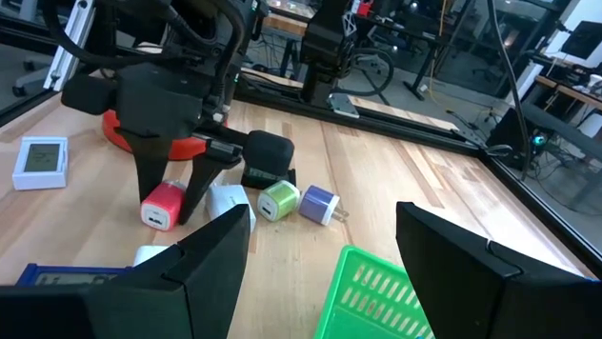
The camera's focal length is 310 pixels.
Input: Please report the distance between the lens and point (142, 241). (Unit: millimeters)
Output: Somewhere near 256 millimeters.
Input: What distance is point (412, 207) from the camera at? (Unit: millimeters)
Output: I'd estimate 99 millimeters.
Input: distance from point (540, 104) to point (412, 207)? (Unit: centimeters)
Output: Somewhere around 419.7 centimeters.
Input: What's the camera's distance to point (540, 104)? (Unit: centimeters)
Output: Maybe 333.8 centimeters.
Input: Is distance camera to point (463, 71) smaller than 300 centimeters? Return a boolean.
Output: False
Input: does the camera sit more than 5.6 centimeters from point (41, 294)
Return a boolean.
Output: False
